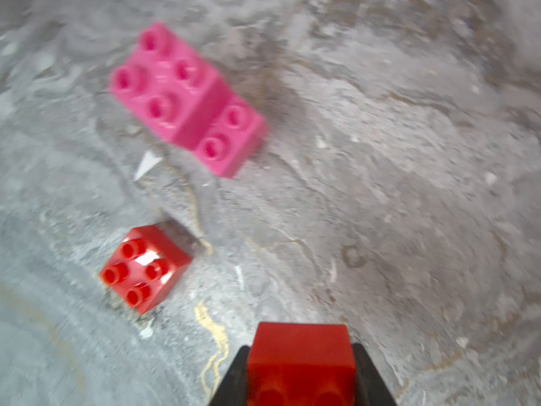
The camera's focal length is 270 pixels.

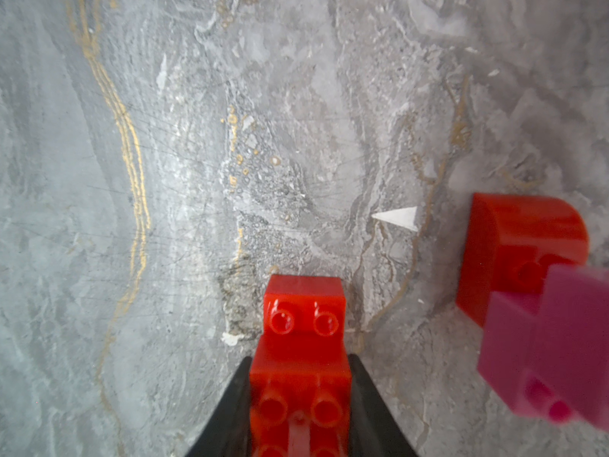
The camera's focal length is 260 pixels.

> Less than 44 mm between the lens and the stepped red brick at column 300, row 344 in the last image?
No
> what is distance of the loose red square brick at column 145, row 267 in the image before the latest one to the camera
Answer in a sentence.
The loose red square brick at column 145, row 267 in the image before the latest one sits 156 mm from the camera.
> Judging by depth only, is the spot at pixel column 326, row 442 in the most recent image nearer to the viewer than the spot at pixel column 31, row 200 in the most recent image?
Yes
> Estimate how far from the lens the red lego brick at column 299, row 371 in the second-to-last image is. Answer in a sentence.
The depth at the red lego brick at column 299, row 371 in the second-to-last image is 74 mm.
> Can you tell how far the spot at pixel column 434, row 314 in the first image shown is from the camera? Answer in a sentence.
The spot at pixel column 434, row 314 in the first image shown appears at a camera distance of 145 mm.
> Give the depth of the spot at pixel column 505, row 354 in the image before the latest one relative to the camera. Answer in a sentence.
From the lens, the spot at pixel column 505, row 354 in the image before the latest one is about 138 mm away.
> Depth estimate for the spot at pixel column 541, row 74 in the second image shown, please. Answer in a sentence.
The spot at pixel column 541, row 74 in the second image shown lies at roughly 98 mm from the camera.
